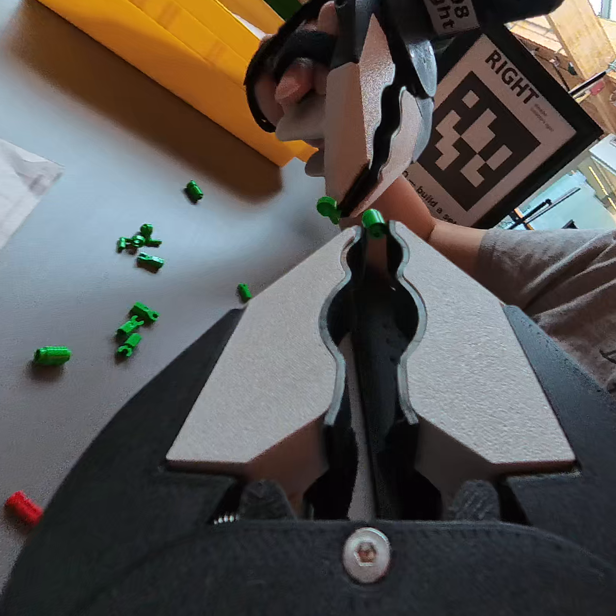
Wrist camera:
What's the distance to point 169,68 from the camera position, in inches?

16.1 in

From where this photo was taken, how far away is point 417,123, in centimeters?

21.6 cm

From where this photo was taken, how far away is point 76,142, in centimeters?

30.0 cm

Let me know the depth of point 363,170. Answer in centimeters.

16.7 cm

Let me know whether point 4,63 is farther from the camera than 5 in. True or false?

true

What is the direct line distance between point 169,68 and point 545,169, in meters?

0.512 m

